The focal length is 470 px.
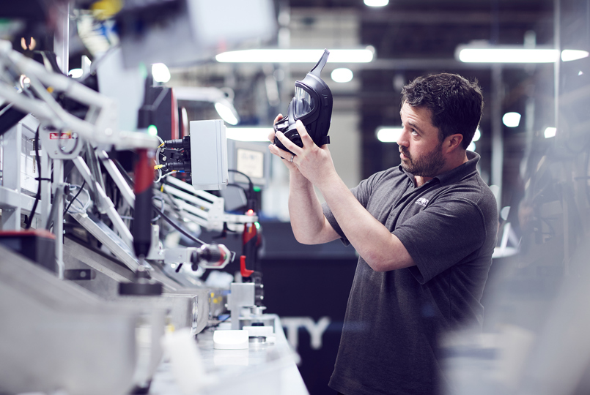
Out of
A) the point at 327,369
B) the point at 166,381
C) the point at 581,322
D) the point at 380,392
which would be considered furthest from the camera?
the point at 327,369

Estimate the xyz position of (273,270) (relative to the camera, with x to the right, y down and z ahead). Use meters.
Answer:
(-0.14, 0.48, 3.08)

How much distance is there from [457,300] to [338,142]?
783 centimetres

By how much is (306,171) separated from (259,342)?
1.75 ft

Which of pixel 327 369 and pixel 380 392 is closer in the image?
pixel 380 392

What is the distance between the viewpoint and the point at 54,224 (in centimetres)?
105

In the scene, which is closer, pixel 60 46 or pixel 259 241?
pixel 60 46

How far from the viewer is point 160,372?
2.99 ft

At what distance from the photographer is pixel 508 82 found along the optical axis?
8195 millimetres

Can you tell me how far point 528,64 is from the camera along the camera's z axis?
7320 mm

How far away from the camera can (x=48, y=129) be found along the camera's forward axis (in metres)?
0.99

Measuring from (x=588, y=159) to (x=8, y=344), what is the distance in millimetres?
2222

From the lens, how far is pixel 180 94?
7.05 feet

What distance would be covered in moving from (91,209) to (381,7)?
7.36 meters

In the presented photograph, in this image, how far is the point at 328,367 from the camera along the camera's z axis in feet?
9.46

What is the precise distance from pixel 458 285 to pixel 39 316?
1074mm

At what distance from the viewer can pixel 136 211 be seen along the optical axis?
0.77 metres

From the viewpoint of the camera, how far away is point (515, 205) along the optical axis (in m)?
3.84

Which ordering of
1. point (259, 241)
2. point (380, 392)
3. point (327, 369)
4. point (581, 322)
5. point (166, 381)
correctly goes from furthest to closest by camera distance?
point (327, 369) → point (259, 241) → point (380, 392) → point (581, 322) → point (166, 381)

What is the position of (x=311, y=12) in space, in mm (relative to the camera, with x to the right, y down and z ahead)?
(286, -3148, 7914)

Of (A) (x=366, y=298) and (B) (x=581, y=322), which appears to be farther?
(A) (x=366, y=298)

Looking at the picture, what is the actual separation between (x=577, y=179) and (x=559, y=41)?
2.61 feet

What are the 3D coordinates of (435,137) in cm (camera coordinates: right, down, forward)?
(43, -18, 141)
